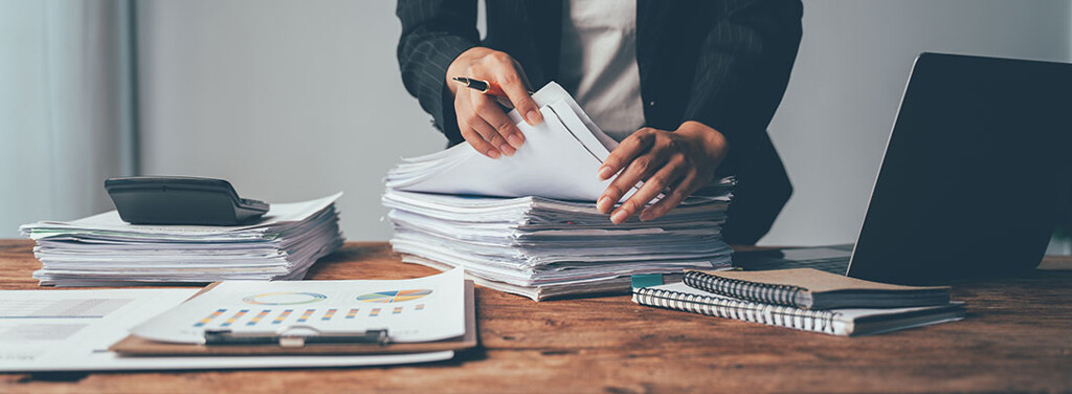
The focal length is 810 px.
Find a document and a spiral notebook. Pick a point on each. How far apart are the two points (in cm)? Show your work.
Document: pixel (317, 308), depth ≈ 56.8 cm
Spiral notebook: pixel (794, 314), depth ≈ 55.3 cm
Offset in the image plane ≈ 32.8 cm
Depth offset = 56.8 − 55.3 = 1.5 cm
Straight-line distance = √(offset in the image plane² + depth offset²) = √(32.8² + 1.5²) = 32.8 cm
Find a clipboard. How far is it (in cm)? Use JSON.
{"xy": [305, 348], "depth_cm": 47.1}
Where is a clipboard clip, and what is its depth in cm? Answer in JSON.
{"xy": [297, 338], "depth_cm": 47.2}
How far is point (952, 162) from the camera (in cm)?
67.8
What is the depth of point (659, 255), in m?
0.733
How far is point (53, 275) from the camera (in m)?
0.707
